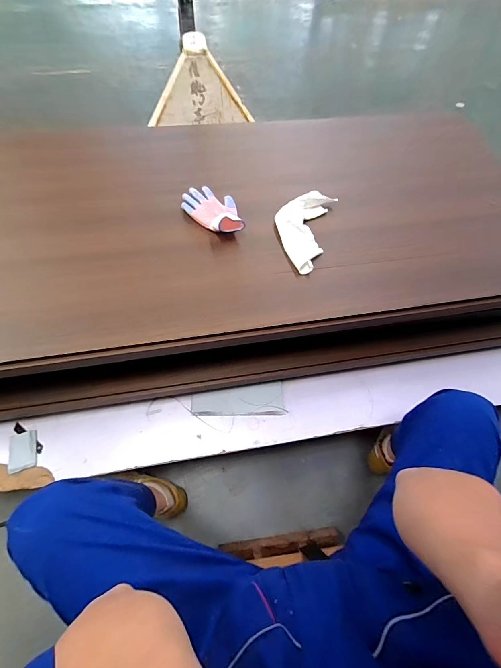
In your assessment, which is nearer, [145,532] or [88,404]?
[145,532]

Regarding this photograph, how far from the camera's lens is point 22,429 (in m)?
0.72

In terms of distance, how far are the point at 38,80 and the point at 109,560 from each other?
2628 mm

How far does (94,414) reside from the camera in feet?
2.44

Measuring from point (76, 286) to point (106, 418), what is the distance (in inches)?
20.14

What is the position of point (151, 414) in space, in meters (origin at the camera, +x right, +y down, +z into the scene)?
(-0.246, 0.201, 0.753)

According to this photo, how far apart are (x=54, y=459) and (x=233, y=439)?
1.345 feet

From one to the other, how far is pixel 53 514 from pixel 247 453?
53.9 cm

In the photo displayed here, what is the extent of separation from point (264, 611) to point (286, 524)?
2.058ft

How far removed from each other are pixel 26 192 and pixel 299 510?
129.1cm

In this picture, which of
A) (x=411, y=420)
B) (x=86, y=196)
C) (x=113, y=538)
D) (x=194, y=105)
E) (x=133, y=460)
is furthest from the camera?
(x=194, y=105)

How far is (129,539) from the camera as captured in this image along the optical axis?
0.42m

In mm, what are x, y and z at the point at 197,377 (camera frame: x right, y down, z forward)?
(-140, 115, 798)

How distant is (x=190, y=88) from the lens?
1155mm

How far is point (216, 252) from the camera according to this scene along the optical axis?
0.74 meters

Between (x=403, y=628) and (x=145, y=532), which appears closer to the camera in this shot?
(x=403, y=628)

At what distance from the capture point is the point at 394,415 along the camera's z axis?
0.80m

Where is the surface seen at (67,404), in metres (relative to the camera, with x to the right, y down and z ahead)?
(-0.457, 0.176, 0.758)

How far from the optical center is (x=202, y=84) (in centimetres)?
115.1

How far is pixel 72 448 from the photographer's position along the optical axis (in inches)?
27.76

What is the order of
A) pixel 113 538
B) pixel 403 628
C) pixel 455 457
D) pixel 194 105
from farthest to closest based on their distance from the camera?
pixel 194 105 > pixel 455 457 > pixel 113 538 > pixel 403 628

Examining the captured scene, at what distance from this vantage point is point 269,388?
2.596 ft

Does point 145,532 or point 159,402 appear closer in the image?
point 145,532
